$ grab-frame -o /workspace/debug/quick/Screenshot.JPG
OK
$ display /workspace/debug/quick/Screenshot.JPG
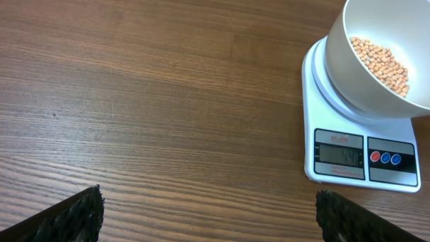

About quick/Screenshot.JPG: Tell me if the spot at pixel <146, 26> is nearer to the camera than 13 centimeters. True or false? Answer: false
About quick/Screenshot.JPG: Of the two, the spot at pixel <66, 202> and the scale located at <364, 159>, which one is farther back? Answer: the scale located at <364, 159>
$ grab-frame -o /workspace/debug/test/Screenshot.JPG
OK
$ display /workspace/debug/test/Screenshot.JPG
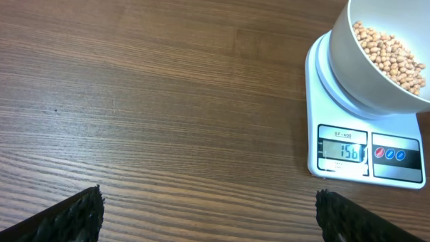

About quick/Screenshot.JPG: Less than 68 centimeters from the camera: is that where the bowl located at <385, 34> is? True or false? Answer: true
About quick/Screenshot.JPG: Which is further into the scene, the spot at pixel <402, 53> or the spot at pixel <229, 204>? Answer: the spot at pixel <402, 53>
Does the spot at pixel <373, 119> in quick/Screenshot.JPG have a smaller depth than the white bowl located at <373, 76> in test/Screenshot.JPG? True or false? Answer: false
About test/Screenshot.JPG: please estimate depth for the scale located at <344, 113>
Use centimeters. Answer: approx. 28.8 centimeters
